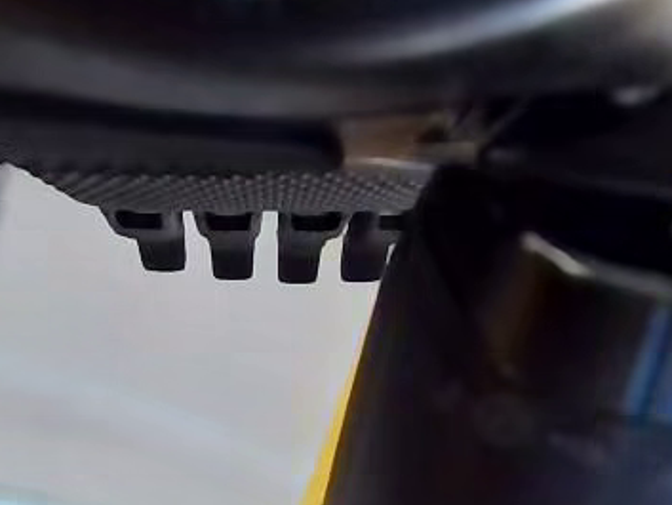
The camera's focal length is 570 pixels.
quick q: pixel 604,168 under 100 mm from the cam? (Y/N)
Y
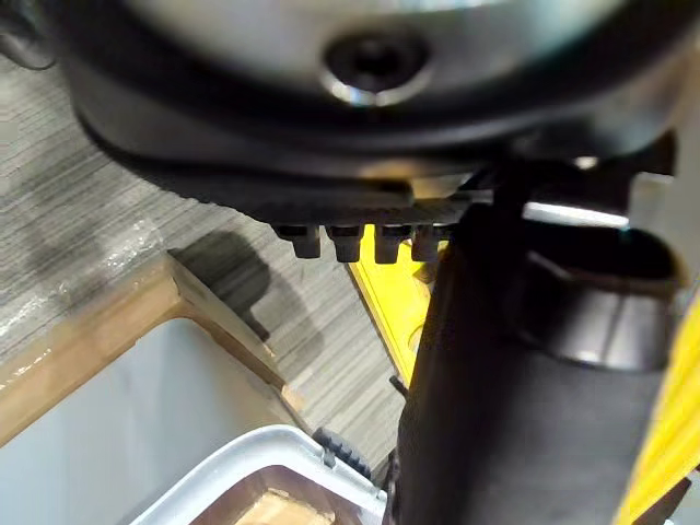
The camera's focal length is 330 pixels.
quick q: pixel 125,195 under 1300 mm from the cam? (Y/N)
Y
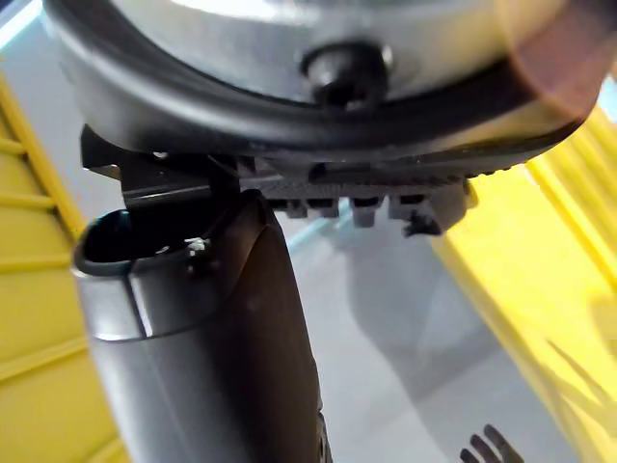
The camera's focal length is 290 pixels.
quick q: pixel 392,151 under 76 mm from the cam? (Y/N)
Y
